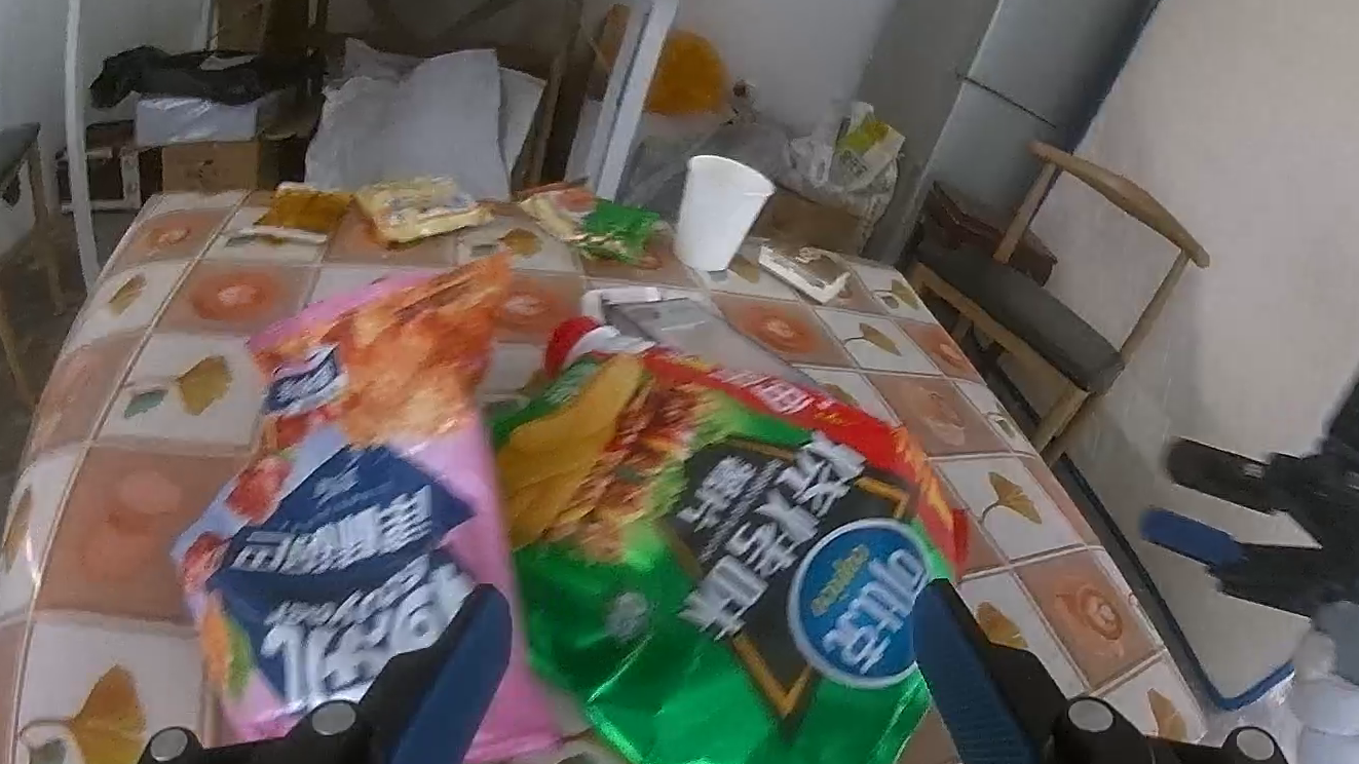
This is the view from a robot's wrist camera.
If the left arm grips the green snack bag at column 712, row 558 across its width and the right arm grips the white paper cup the same way, which arm's gripper is open wider, left arm or right arm?
a) right arm
b) left arm
b) left arm
Is the white paper cup more likely than the green snack bag at column 712, row 558 to fit entirely within the robot hand?
a) no
b) yes
b) yes
